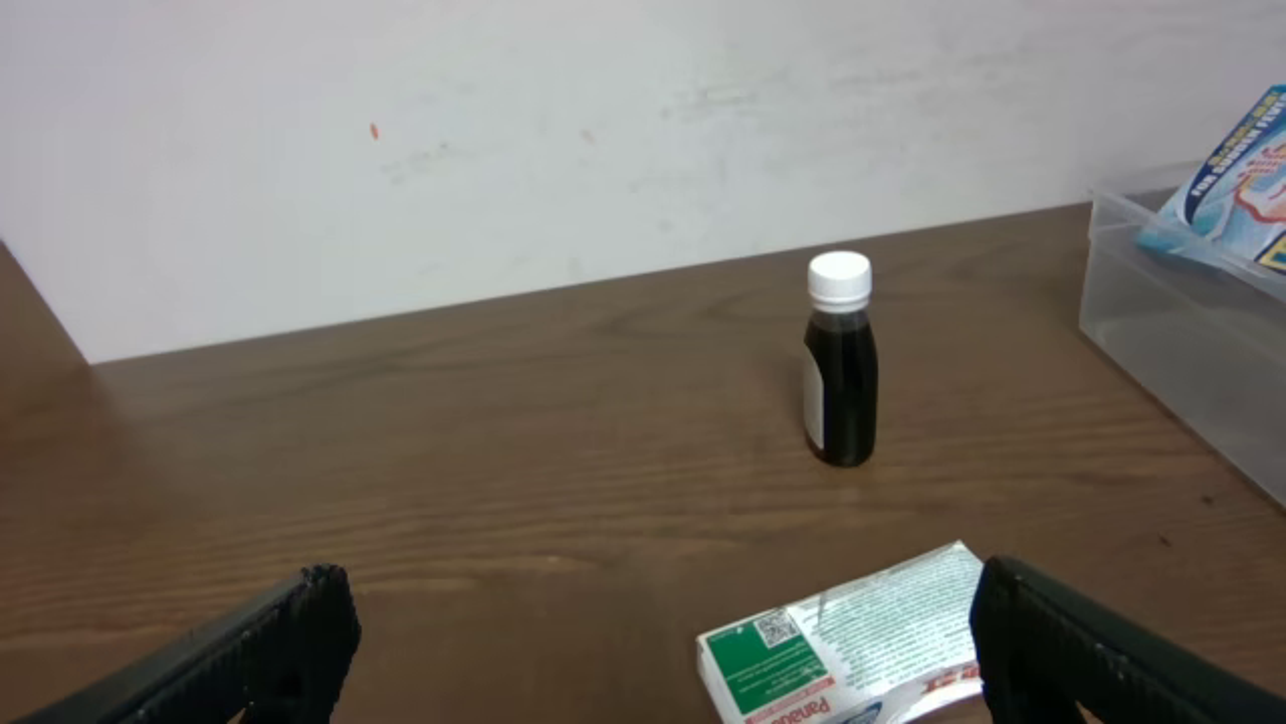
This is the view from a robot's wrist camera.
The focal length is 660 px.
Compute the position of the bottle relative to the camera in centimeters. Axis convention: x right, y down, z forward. (9.8, 0.4, 32.9)
